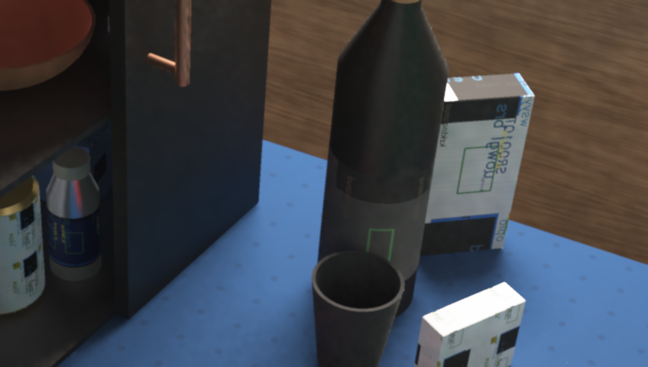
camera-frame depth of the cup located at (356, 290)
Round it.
106 centimetres
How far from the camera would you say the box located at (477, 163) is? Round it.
113 centimetres
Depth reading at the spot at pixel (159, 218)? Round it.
106 centimetres
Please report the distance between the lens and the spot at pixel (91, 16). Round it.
100 centimetres
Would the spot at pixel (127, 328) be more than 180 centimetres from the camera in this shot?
no
